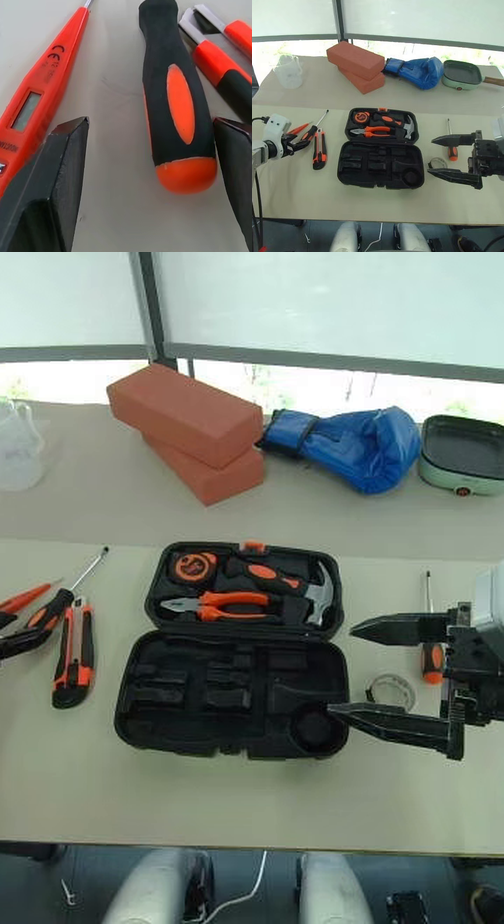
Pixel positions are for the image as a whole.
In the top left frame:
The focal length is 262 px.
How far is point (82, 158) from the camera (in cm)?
9.7
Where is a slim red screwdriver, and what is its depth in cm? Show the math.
Position in the image: (28, 116)
Edges: (12, 97), (51, 119)
Size in the image = sqrt((51 - 12)^2 + (119 - 97)^2) = 45 px
Physical size ≈ 1.8 cm
Distance = focal length * physical size / size in the image = 262 * 1.8 / 45 = 10.5 cm
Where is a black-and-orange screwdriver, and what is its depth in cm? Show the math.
Position in the image: (176, 104)
Edges: (143, 77), (195, 68)
Size in the image = sqrt((195 - 143)^2 + (77 - 68)^2) = 53 px
Physical size ≈ 2.1 cm
Distance = focal length * physical size / size in the image = 262 * 2.1 / 53 = 10.4 cm
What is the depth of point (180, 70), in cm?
10.1
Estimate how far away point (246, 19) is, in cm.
13.4
